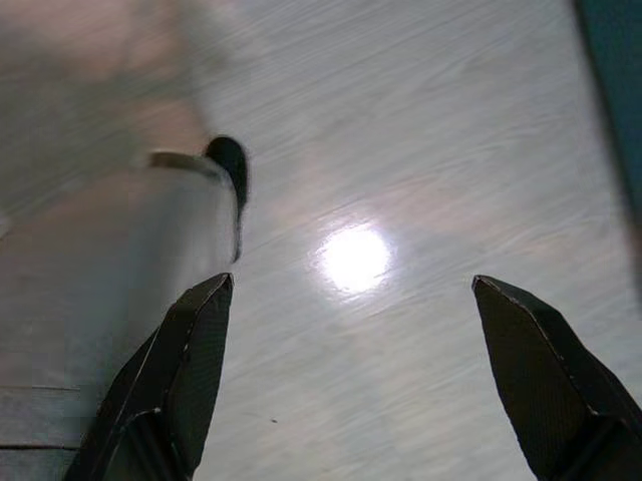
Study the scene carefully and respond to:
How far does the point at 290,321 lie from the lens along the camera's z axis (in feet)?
2.106

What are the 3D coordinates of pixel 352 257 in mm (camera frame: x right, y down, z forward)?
(49, 33, 638)

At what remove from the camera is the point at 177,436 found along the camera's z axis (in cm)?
7.2

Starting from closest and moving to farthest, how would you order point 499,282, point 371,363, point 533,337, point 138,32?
point 533,337, point 499,282, point 138,32, point 371,363

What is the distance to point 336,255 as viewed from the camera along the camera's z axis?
2.081ft

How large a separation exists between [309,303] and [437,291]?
20.9 cm

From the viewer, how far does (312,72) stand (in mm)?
587

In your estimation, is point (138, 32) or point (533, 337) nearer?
point (533, 337)

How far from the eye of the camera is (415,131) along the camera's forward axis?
614 millimetres

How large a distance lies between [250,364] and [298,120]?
0.383m

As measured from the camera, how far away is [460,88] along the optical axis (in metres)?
0.611

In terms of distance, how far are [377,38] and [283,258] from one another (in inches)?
13.89

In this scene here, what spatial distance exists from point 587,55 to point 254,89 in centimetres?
51.1

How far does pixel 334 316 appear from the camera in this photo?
2.125 ft

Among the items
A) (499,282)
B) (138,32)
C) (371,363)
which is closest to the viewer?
(499,282)

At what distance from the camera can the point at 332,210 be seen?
2.046 feet

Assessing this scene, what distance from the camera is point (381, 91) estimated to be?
0.600 m

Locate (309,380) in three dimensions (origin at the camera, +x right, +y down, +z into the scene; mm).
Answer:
(-19, 233, 656)

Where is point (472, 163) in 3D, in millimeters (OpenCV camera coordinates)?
(235, -112, 630)

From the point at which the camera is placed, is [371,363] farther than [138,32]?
Yes

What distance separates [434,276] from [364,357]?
0.572 ft

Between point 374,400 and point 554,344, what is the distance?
652mm
